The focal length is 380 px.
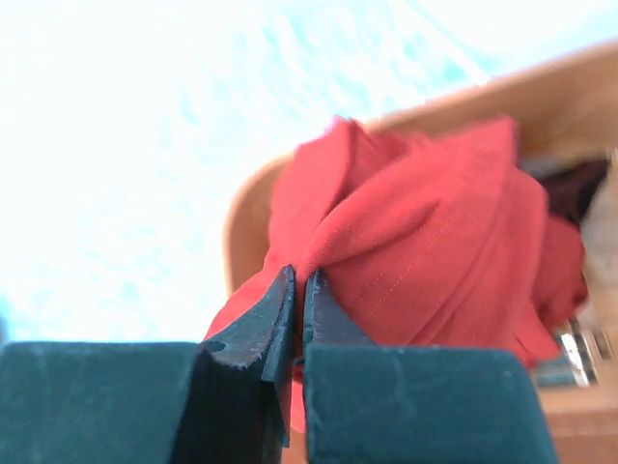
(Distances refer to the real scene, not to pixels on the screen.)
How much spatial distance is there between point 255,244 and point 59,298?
0.478m

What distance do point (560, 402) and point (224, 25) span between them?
2.096 ft

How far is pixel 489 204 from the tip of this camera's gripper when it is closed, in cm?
8.2

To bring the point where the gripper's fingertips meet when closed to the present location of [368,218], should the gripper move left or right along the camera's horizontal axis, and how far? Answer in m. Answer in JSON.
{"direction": "right", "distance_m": 0.025}

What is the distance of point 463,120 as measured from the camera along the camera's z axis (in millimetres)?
300

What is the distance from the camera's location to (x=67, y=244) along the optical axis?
2.140 feet

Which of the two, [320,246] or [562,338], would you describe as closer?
[320,246]

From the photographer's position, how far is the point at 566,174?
34.0 centimetres

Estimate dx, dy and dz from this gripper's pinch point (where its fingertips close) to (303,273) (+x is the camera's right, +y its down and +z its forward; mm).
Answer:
(1, -4, -18)

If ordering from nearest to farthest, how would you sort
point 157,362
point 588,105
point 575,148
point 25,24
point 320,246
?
point 157,362 < point 320,246 < point 588,105 < point 575,148 < point 25,24

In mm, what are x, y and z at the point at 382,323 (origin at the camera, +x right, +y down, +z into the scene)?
(24, 34, 139)

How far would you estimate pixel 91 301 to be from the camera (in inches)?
23.85

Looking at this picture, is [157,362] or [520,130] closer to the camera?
[157,362]

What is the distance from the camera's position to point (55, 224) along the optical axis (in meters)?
0.673

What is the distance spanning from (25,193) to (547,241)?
0.733m

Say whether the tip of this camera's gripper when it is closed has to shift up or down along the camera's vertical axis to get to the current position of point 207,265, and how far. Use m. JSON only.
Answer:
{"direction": "down", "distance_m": 0.031}

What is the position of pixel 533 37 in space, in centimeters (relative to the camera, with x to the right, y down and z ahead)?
(24.9, -22.1, 43.0)

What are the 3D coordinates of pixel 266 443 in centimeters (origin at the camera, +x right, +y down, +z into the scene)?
(-0.9, 3.9, 6.9)

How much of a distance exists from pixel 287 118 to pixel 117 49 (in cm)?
25.3

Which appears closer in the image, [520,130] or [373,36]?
[520,130]

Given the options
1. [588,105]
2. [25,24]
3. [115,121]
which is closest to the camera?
[588,105]

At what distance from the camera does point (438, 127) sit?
0.303 metres

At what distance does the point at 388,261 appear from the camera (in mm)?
144

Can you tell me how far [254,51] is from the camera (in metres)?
0.580

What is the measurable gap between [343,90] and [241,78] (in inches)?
6.73

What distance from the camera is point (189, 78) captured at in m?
0.617

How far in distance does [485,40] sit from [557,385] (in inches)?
15.15
